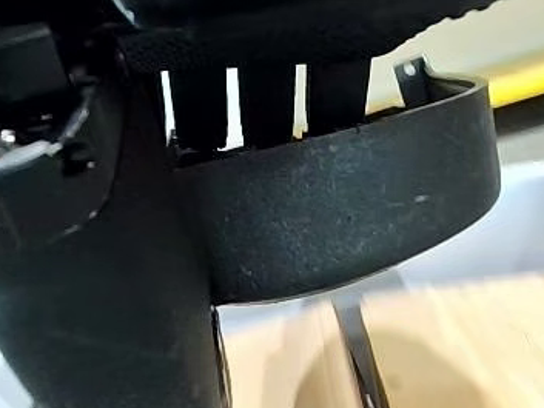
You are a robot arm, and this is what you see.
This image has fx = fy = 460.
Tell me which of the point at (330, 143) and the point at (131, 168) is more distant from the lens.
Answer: The point at (330, 143).
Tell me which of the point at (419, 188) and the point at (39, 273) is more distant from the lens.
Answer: The point at (419, 188).
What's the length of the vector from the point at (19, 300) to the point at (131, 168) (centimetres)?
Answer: 2.4 centimetres.
